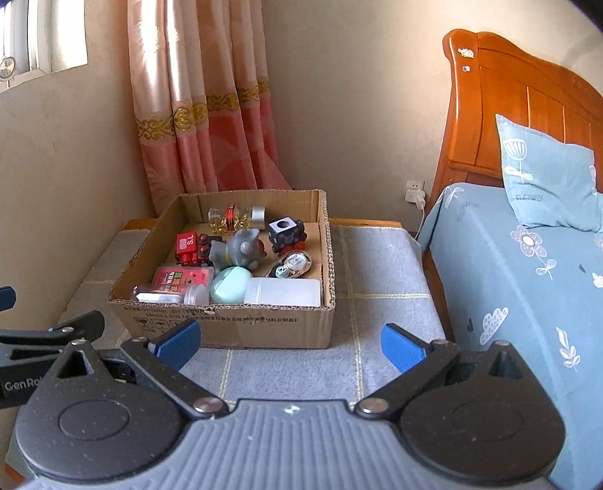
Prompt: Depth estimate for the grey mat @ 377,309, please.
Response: 13.9 inches, roughly.

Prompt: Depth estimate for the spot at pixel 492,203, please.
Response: 30.9 inches, roughly.

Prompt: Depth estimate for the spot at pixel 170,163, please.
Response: 21.4 inches, roughly.

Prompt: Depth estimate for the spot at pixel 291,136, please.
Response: 41.1 inches, roughly.

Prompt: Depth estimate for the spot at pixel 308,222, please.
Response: 19.0 inches, roughly.

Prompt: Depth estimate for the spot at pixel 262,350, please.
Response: 12.2 inches, roughly.

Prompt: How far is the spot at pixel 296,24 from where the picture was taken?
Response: Roughly 29.7 inches.

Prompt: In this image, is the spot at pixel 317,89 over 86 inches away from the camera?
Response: no

